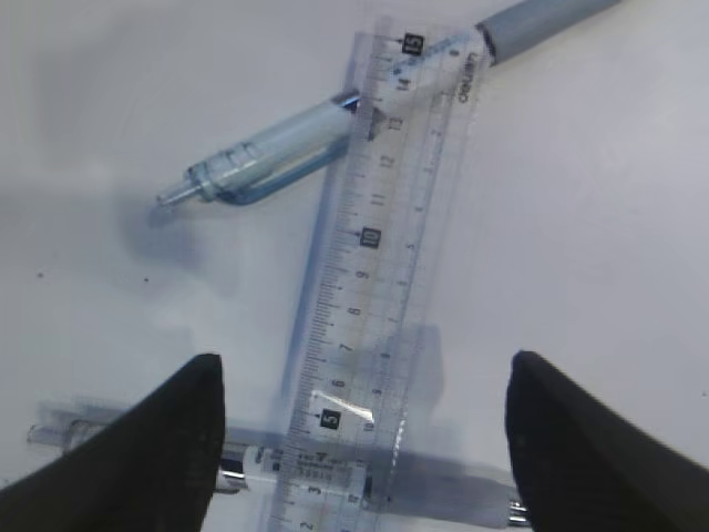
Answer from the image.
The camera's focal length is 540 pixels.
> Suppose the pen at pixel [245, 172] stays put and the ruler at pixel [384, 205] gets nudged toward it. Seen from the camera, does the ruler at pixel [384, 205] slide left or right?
left
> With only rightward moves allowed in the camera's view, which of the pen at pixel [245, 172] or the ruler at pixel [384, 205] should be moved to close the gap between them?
the pen
